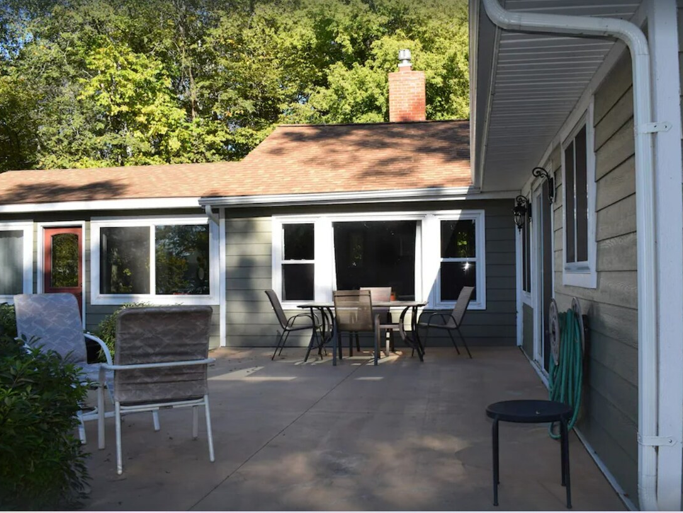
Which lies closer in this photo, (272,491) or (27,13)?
(272,491)

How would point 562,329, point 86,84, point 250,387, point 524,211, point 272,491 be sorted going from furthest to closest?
point 86,84
point 524,211
point 250,387
point 562,329
point 272,491

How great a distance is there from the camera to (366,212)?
10.1m

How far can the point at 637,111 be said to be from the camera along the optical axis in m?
2.93

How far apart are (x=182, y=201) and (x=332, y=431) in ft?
20.3

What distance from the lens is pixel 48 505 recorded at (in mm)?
3106

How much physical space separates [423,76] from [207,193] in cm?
627

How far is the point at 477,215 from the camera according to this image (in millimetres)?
9938

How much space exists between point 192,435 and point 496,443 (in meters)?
2.27

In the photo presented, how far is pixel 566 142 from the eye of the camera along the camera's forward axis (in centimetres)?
544

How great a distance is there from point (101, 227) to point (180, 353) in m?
7.47

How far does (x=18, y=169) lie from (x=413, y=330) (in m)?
17.3

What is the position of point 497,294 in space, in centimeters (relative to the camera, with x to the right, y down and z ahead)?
(206, 50, 984)

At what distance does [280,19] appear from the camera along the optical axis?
22.5 metres

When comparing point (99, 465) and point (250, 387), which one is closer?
point (99, 465)

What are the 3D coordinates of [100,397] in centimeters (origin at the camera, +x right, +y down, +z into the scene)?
(-146, 85, 454)

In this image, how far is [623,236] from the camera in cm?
339

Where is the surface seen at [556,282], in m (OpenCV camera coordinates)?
(1.69, 0.21, 5.88)

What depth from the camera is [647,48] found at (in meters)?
2.95

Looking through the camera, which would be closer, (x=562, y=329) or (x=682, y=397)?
(x=682, y=397)

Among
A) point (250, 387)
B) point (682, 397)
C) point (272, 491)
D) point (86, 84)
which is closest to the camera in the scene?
point (682, 397)

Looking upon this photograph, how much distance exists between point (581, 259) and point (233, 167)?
885 cm

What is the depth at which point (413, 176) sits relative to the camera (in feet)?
33.7
